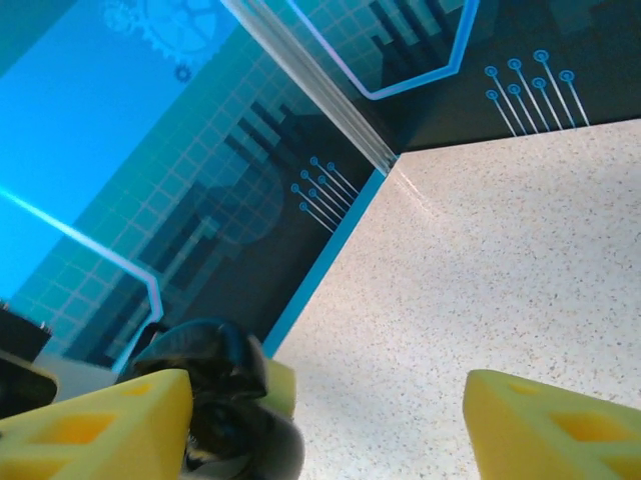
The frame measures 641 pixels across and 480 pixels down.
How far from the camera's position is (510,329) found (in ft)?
1.468

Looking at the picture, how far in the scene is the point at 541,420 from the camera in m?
0.066

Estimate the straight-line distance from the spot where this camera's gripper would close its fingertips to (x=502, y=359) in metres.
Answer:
0.405

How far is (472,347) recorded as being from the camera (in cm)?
46.9

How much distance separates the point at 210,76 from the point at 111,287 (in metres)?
0.413

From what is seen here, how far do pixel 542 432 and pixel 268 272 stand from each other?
759 mm

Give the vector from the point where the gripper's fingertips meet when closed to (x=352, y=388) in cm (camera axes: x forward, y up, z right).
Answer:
(46.8, -17.3, 4.2)

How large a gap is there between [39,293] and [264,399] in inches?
25.20

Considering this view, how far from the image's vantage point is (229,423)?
0.112m

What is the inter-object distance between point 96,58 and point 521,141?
2.267 feet

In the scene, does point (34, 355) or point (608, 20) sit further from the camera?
point (608, 20)

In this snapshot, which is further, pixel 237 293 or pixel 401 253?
pixel 237 293

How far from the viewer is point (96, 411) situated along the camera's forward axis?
7.1cm

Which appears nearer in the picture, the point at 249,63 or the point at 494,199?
the point at 494,199

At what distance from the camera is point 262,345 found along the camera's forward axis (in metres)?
0.808

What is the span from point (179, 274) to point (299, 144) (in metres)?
0.354

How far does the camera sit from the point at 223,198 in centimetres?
74.5

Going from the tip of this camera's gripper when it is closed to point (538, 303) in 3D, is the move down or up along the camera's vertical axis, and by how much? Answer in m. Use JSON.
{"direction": "down", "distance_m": 0.033}

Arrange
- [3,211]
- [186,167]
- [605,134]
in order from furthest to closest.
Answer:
[186,167], [3,211], [605,134]

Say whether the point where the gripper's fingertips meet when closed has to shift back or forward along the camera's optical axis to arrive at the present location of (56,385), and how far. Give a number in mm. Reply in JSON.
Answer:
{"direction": "forward", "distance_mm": 54}

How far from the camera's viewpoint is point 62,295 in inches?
24.59

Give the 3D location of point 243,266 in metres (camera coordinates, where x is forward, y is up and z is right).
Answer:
(0.778, -0.045, -0.154)

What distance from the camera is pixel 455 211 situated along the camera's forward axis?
2.077 ft

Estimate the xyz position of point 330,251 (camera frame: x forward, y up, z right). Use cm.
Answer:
(84.1, -1.6, 1.7)

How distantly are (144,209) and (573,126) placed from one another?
2.265ft

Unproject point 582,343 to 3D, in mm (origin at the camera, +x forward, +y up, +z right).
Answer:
(387, -99, 260)

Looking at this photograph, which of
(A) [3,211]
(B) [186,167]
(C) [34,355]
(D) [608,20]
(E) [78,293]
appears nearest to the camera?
(C) [34,355]
